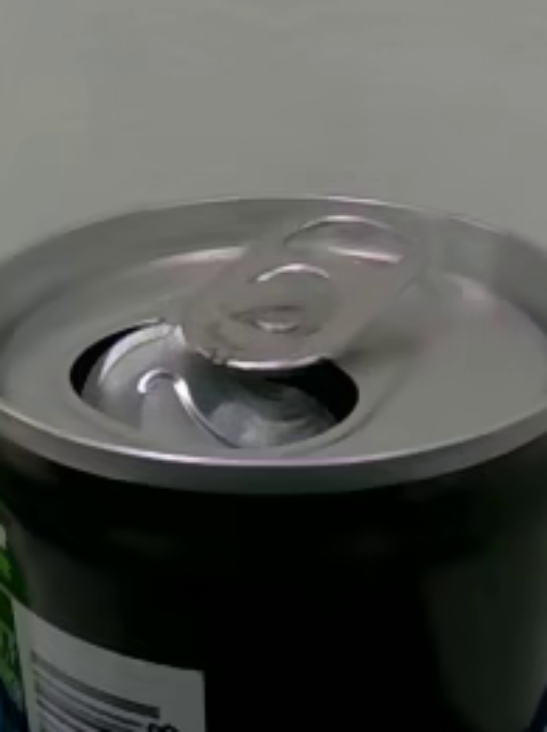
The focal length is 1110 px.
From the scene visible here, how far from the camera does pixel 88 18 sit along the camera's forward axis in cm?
22.4

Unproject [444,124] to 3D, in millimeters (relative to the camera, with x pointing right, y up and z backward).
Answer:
(31, 44, -199)

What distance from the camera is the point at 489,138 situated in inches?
7.72

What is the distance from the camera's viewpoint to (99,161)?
0.778ft

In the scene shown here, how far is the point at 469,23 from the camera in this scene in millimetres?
189

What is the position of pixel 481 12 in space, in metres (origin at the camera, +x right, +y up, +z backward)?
(0.036, 0.062, -0.188)

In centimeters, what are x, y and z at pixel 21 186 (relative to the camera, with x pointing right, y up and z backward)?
(-5.8, 4.1, -25.0)

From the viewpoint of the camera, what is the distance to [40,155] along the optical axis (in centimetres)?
24.4

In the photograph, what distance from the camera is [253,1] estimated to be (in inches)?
8.11

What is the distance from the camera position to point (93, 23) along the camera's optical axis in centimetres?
22.4

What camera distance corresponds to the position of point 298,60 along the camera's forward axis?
207 millimetres

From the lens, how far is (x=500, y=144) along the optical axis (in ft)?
0.643
